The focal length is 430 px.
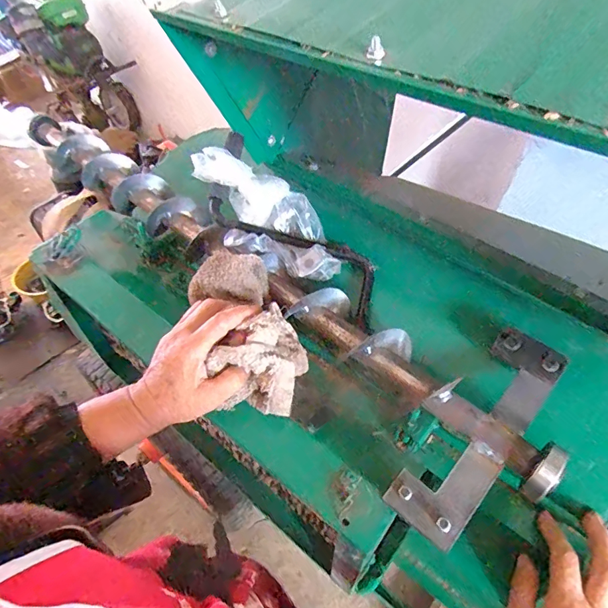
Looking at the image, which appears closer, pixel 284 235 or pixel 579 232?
pixel 284 235

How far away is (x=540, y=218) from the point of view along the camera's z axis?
1.060m

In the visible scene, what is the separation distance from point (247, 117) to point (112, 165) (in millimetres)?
248

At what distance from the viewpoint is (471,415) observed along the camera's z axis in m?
0.391

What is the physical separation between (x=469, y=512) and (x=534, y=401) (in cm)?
12.0

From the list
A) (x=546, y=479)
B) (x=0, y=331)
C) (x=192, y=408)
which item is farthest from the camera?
(x=0, y=331)

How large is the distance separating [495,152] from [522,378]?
0.965 meters

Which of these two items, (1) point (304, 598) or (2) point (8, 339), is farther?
(2) point (8, 339)

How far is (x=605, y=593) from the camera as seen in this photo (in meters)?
0.346

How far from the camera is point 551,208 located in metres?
1.039

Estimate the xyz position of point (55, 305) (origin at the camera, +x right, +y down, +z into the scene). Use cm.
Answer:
(-105.3, 0.6, 181.9)

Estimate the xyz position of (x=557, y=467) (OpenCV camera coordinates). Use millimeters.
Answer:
(201, 129, 345)

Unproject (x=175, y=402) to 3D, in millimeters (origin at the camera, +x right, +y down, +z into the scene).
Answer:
(-120, 92, 403)

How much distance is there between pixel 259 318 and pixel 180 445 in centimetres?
59.0

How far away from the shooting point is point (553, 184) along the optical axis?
102.5cm

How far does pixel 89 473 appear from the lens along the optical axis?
15.50 inches

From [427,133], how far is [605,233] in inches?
20.34

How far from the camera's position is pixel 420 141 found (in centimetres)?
123.4

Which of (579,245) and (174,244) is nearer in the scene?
(174,244)

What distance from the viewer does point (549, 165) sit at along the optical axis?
3.338 feet

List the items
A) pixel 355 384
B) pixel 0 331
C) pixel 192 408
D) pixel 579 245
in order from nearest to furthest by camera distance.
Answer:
pixel 192 408, pixel 355 384, pixel 579 245, pixel 0 331

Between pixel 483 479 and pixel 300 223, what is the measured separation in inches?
12.91

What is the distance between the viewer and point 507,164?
1.181 metres
